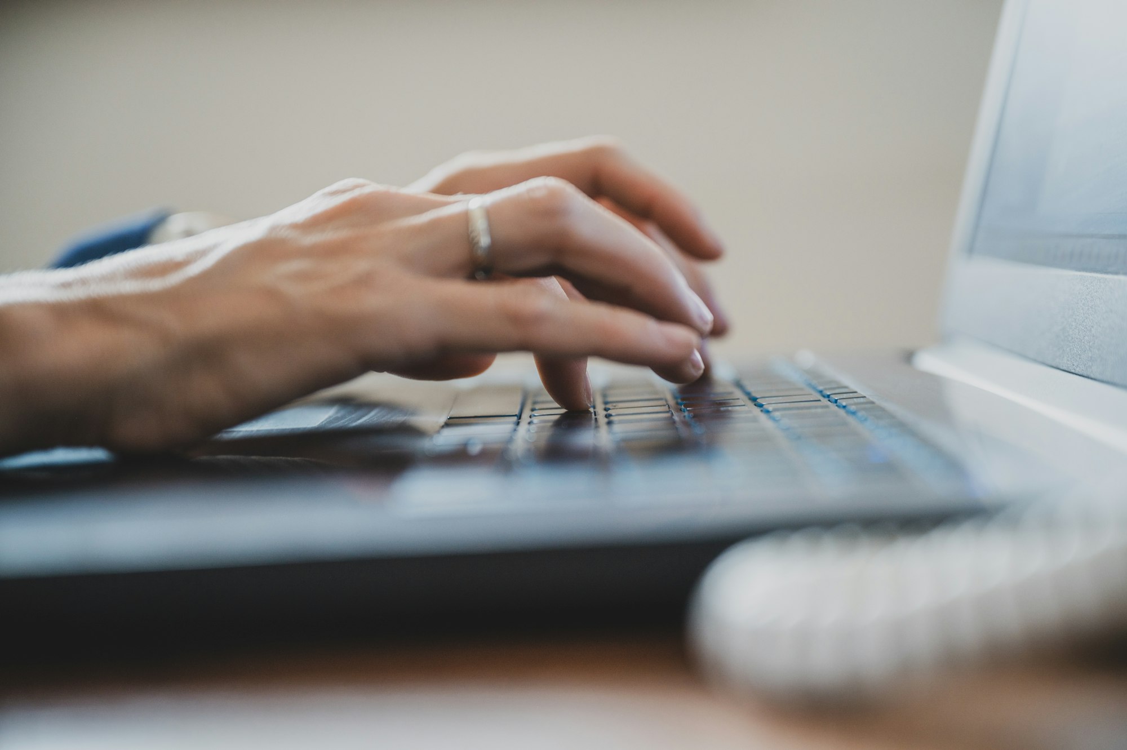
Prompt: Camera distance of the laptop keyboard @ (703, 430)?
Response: 23 centimetres

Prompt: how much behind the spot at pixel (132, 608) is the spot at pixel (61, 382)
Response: 6 centimetres

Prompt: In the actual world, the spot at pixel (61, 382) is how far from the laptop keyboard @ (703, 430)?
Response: 14 centimetres

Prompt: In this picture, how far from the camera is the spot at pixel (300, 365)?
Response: 23 centimetres

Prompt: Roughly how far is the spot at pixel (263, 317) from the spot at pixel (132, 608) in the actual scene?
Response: 9 centimetres

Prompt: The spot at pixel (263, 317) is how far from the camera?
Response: 23 centimetres

